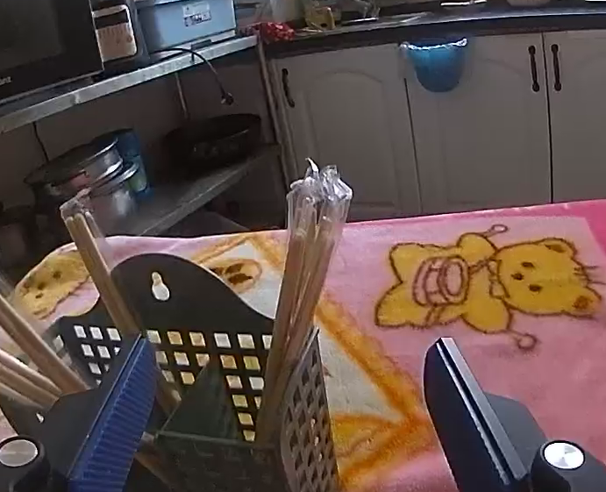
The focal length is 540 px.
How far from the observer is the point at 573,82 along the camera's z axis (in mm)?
1261

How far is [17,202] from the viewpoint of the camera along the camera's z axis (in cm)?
123.4

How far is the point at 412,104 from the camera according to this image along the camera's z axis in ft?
4.888

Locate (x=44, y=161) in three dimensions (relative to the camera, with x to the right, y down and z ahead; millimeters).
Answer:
(-697, -221, 1323)

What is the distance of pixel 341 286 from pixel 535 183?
3.709 ft

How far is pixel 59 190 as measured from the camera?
3.368 feet

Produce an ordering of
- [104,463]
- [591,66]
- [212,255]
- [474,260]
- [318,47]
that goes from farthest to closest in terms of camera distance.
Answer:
[318,47]
[591,66]
[212,255]
[474,260]
[104,463]

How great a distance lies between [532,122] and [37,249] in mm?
1309

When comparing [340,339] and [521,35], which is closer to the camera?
[340,339]

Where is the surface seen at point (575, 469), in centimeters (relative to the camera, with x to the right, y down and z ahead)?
(4.4, 3.6, 7.4)

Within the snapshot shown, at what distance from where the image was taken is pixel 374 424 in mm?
353

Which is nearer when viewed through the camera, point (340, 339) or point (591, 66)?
point (340, 339)

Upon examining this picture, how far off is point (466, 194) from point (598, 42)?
596 mm

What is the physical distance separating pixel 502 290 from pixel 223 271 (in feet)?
1.013

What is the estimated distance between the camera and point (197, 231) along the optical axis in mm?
1425

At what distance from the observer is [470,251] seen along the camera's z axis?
0.544 meters

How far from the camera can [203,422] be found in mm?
270

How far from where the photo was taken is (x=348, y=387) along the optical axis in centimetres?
39.5

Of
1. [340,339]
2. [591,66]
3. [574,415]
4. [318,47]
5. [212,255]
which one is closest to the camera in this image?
[574,415]

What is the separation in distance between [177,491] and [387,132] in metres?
1.427

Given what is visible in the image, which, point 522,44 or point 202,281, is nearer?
point 202,281

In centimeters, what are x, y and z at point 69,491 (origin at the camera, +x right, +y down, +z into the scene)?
(-3.7, 4.0, 7.4)

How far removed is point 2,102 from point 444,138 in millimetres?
1163
